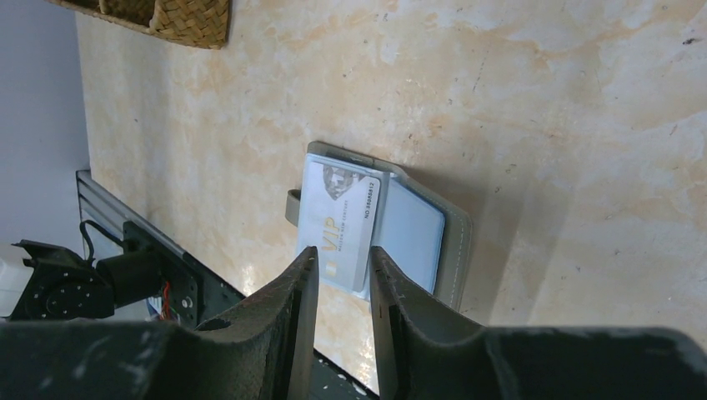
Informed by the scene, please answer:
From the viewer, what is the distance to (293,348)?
0.080 metres

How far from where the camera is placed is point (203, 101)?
35.2cm

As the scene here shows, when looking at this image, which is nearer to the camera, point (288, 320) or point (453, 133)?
point (288, 320)

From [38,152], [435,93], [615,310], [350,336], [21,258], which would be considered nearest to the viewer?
[615,310]

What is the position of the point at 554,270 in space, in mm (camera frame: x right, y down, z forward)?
(103, 35, 184)

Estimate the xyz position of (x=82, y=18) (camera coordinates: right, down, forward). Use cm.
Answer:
(-38.3, -25.9, 50.1)

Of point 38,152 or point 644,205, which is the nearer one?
point 644,205

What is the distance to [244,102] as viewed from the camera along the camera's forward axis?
31.3 centimetres

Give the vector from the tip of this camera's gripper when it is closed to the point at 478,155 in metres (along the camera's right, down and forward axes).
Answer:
(0.072, -0.046, 0.049)

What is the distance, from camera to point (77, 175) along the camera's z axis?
631mm

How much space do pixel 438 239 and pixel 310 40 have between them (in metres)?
0.173

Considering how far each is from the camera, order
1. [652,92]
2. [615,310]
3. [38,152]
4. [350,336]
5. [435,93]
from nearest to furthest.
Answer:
[652,92] < [615,310] < [435,93] < [350,336] < [38,152]

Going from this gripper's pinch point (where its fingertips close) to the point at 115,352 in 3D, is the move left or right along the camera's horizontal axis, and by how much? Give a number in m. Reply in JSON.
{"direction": "left", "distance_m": 0.017}

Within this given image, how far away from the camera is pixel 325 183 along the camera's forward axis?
0.249 meters

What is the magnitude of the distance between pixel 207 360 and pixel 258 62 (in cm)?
29.1

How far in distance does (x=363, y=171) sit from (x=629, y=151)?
0.138 m

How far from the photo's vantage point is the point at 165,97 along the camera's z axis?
15.60 inches

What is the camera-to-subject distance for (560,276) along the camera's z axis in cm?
18.3

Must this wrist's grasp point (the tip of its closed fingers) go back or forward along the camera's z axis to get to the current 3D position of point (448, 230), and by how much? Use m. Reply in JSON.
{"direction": "forward", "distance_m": 0.020}

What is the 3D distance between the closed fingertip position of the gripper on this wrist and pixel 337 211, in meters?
0.101

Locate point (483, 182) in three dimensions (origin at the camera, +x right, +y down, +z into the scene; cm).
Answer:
(7.2, -1.1, 19.8)

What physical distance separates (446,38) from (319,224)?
0.144 metres

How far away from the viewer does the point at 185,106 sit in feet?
1.227

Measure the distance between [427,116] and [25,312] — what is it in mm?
408

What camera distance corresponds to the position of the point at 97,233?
603mm

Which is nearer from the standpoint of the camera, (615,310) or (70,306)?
(615,310)

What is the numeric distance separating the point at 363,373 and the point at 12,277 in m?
0.331
